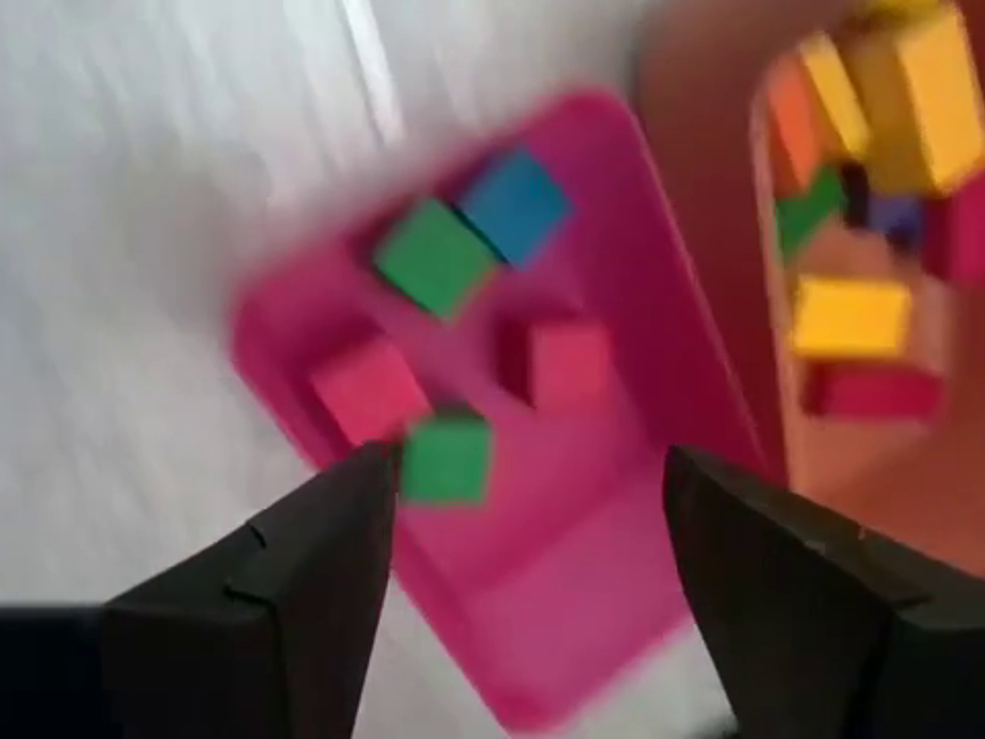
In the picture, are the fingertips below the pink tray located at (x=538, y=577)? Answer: no
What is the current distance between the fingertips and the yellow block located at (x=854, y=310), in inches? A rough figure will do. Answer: 9 in
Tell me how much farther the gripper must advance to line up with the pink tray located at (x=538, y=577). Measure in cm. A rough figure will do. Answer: 14 cm
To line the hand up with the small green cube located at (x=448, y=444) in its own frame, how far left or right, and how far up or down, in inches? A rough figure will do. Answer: 1 in to the left, 2 in down
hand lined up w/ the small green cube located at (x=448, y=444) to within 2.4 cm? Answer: no
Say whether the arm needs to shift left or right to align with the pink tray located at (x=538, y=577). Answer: right
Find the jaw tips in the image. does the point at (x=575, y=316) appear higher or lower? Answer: higher
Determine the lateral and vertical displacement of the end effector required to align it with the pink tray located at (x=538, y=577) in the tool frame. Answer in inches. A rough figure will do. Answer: 1 in to the right, 5 in down
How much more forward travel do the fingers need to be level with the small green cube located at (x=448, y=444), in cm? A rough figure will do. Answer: 11 cm
